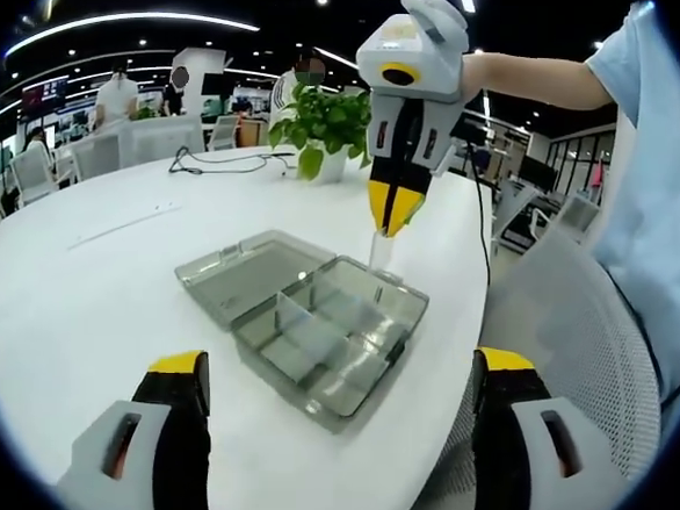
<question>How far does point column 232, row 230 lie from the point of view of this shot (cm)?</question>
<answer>38.5cm</answer>
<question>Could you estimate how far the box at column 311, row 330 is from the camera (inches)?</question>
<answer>7.8in</answer>
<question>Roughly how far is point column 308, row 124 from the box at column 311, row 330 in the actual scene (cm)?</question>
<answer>58.2cm</answer>
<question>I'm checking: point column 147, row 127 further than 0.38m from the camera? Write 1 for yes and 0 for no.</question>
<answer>1</answer>
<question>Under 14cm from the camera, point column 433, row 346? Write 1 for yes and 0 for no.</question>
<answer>0</answer>
